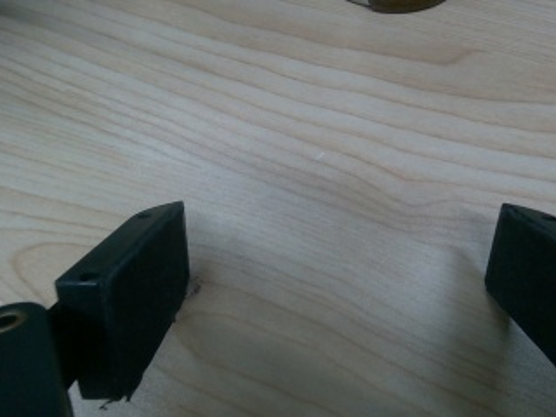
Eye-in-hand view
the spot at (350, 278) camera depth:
4 in
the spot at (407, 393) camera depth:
3 in
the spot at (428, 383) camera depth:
3 in
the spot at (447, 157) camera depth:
5 in
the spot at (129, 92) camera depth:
5 in
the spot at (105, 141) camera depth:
5 in
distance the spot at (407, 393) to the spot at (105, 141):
5 in
